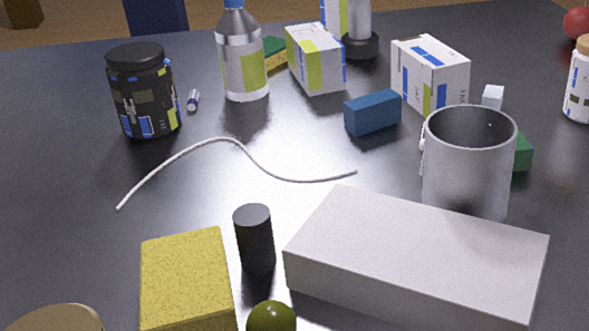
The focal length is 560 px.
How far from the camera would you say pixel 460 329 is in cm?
45.0

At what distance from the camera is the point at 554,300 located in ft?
1.599

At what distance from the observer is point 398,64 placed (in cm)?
81.9

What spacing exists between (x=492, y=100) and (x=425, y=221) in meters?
0.321

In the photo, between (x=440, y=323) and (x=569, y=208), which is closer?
(x=440, y=323)

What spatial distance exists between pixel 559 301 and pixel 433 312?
129 mm

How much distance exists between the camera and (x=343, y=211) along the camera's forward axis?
54.9 centimetres

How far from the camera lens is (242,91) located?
0.866 m

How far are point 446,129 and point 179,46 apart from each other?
2.201ft

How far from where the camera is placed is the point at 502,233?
1.631 feet

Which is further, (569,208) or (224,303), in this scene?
(569,208)

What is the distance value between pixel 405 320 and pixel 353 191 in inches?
5.83

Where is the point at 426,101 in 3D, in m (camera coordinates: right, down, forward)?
(0.187, -0.090, 0.765)

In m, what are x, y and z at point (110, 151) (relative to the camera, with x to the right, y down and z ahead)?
(-0.245, -0.021, 0.785)

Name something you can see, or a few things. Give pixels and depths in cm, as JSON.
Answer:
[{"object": "cylinder", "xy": [254, 237], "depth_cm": 53.2}, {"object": "ball", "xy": [271, 327], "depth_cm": 45.5}, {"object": "box", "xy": [316, 58], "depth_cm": 83.8}, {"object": "bottle", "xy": [241, 51], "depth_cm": 82.9}]

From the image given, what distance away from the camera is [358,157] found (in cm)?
71.3

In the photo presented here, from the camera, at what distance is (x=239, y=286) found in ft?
1.796
